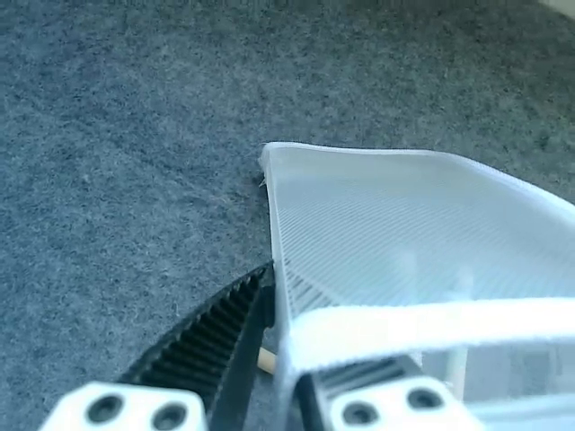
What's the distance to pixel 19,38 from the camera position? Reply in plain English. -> From where the picture was taken, pixel 19,38 is about 28.8 cm away.
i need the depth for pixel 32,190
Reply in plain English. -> From the viewpoint of this photo, pixel 32,190 is 26.0 cm away.
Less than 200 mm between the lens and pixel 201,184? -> no
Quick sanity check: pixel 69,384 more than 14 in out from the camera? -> no
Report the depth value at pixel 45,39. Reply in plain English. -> The z-distance from the camera to pixel 45,39 is 29.1 cm.
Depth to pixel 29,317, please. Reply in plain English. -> Relative to the camera, pixel 29,317 sits at a depth of 23.9 cm.
